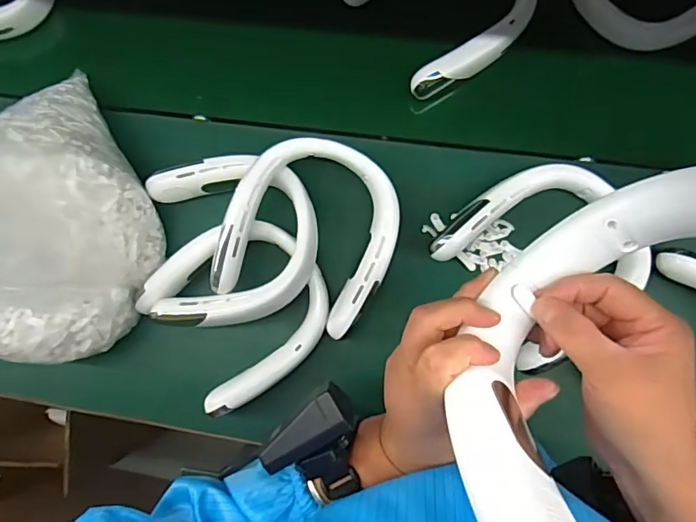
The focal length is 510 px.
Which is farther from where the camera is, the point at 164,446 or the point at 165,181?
the point at 164,446

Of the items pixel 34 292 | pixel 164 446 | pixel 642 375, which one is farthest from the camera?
pixel 164 446

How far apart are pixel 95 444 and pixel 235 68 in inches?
31.52

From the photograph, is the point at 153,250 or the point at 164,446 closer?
the point at 153,250

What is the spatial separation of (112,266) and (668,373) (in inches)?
20.33

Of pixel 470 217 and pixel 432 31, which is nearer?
pixel 470 217

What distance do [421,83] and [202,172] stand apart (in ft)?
0.916

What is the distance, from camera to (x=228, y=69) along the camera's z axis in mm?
662

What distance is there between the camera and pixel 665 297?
2.042 feet

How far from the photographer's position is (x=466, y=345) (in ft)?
0.928

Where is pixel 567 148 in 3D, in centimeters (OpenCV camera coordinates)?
(26.9, -13.8, 63.3)

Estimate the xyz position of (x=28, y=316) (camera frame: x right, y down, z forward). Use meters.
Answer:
(-0.350, 0.061, 0.546)

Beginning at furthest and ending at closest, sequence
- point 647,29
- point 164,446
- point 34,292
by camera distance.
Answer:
point 164,446 > point 647,29 > point 34,292

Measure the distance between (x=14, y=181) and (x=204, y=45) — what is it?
0.993 feet

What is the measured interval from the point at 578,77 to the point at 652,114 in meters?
0.093

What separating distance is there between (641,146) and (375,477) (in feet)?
1.552

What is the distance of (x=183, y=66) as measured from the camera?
667 millimetres

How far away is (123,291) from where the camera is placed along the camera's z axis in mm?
558

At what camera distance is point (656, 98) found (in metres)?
0.558

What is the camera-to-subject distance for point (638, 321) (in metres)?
0.301

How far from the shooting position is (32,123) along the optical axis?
0.535 meters

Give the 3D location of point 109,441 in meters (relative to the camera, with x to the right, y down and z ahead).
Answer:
(-0.489, 0.369, 1.032)

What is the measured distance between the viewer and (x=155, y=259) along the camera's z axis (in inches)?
23.73
